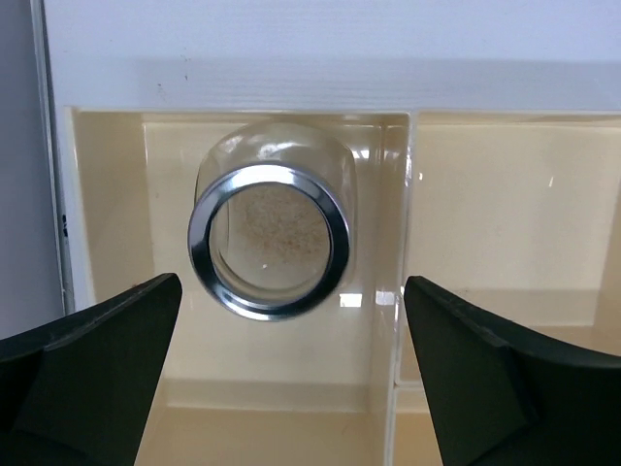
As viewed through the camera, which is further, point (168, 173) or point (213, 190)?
point (168, 173)

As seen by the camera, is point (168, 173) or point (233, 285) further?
point (168, 173)

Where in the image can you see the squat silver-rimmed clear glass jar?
[268, 240]

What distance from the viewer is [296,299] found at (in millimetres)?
164

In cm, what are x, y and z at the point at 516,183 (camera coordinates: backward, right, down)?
(-25.0, 14.0, -3.7)

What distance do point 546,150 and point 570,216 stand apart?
0.160 ft

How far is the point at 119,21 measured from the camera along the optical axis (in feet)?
0.773

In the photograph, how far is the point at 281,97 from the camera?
0.800ft

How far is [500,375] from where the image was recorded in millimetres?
75

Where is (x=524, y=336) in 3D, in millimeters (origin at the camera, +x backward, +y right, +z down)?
(-84, 49, 22)

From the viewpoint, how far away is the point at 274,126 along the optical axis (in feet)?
0.801

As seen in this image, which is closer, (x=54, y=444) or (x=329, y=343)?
(x=54, y=444)

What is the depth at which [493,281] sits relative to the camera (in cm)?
26.7

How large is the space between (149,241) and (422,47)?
0.219m

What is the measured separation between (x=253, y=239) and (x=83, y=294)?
5.64 inches

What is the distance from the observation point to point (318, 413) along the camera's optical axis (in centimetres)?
29.4

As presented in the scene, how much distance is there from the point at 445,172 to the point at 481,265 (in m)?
0.071

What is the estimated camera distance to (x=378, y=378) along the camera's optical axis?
26.5 centimetres
